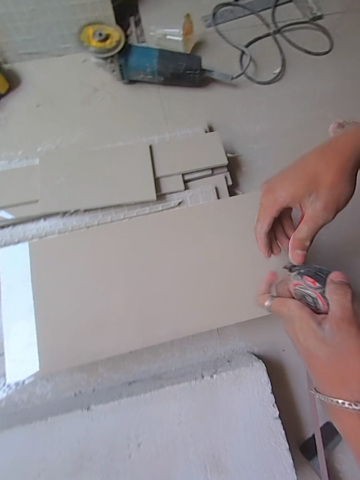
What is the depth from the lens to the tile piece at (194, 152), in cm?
45.0
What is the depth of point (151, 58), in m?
0.482
